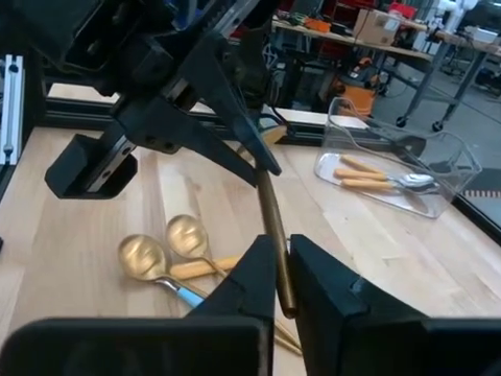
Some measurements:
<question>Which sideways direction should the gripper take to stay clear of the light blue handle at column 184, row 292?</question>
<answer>right</answer>
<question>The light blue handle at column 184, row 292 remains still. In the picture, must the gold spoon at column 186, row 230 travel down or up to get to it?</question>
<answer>down</answer>
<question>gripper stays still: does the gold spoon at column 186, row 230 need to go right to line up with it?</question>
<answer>yes</answer>
